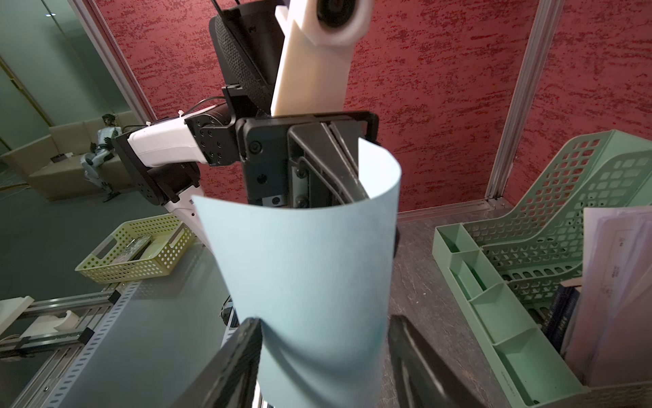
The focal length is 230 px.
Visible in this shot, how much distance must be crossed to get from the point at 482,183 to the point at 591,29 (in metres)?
0.423

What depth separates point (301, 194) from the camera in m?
0.148

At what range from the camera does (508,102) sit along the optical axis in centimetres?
64.3

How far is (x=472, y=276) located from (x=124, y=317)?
893mm

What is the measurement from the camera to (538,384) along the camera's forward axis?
0.376m

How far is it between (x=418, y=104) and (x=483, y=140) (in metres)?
0.248

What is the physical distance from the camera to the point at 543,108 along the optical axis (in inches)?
23.19

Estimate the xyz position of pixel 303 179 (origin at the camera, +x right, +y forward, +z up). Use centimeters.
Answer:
(-1.1, 14.0, 1.1)

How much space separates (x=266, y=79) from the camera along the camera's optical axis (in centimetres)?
18.6

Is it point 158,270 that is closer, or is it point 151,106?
point 151,106

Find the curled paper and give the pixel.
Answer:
[303,268]

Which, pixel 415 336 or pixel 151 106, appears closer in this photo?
pixel 415 336

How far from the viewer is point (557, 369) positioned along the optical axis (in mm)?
345

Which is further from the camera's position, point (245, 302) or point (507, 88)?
point (507, 88)

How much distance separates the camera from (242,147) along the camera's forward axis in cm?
13.7

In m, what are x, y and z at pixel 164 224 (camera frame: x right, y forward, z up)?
(-0.580, 0.843, -0.084)

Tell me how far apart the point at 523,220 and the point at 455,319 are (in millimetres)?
293

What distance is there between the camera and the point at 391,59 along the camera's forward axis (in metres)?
0.576
